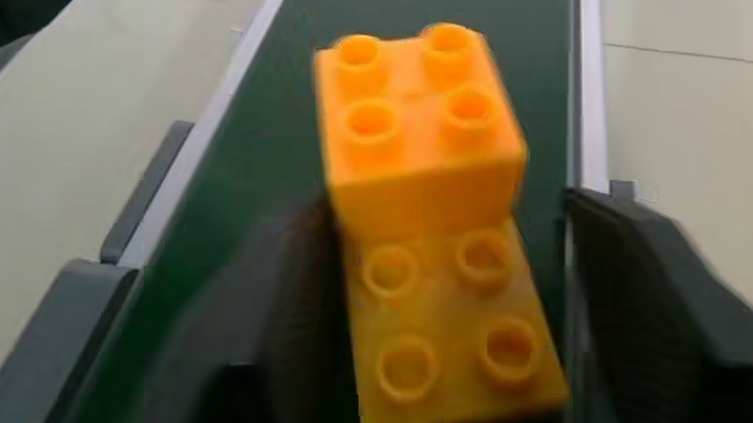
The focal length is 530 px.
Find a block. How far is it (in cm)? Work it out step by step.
Pixel: (428, 226)
Edge pixels: (322, 144), (514, 119)
Size in pixels = sqrt((514 - 322)^2 + (144 - 119)^2) = 194 px
Actual size ≈ 3.2 cm
Distance = focal length * actual size / size in pixels = 530 * 3.2 / 194 = 8.7 cm
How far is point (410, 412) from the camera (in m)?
0.08
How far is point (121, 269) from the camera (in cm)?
9.7
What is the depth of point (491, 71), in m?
0.10
